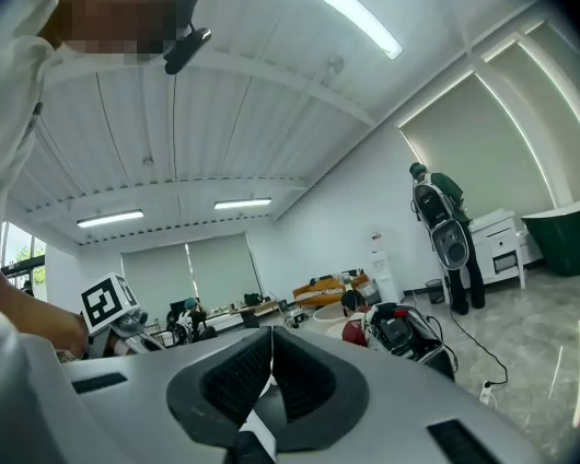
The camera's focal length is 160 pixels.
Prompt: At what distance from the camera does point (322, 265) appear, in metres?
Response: 4.05 metres from the camera.

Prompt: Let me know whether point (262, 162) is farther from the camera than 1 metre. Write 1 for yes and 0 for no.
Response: 1

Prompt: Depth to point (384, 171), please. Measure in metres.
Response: Close to 2.60 metres.

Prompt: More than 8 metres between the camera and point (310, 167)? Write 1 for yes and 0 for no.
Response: 0

